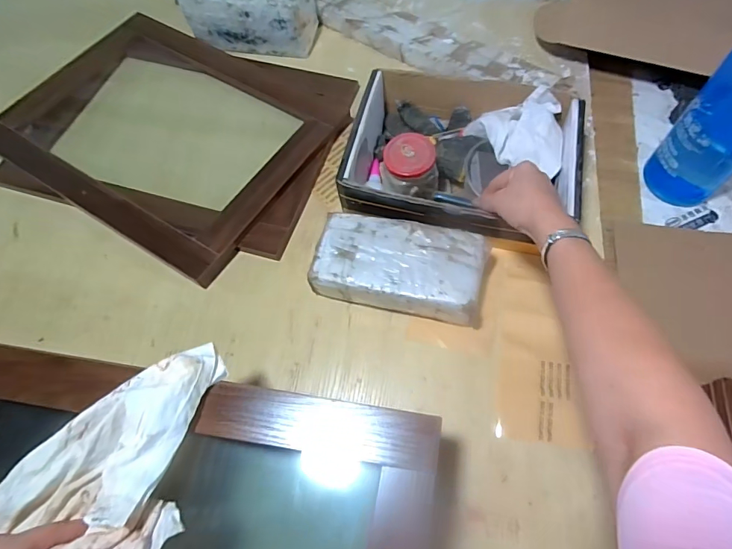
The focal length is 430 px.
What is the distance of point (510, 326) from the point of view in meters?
0.532

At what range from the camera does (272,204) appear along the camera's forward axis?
0.632m

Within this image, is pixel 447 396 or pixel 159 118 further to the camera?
pixel 159 118

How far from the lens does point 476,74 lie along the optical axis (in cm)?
69.2

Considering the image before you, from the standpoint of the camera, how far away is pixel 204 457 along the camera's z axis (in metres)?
0.415

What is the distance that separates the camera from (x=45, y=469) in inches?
14.77

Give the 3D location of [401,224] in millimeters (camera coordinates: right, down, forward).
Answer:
(47, -65, 544)

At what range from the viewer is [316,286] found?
0.541 metres

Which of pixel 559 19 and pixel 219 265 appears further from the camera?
pixel 559 19

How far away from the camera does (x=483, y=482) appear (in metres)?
0.461

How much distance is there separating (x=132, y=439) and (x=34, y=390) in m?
0.130

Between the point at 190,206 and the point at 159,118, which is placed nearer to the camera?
the point at 190,206

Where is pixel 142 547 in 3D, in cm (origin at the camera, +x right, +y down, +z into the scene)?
(-16.8, 20.6, 34.5)

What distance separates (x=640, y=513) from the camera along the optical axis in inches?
8.44

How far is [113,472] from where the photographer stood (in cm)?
34.5

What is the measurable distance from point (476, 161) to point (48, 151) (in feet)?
2.128

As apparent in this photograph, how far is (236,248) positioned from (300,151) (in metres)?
0.176

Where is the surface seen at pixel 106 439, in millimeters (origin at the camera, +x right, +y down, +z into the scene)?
(-214, 137, 380)

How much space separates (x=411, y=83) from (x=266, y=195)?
0.876ft

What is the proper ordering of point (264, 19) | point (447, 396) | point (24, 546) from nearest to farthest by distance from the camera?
point (24, 546)
point (447, 396)
point (264, 19)

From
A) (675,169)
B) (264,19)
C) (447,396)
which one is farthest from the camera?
(264,19)

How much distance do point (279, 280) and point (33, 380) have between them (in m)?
0.272

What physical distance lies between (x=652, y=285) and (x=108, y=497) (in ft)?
2.193
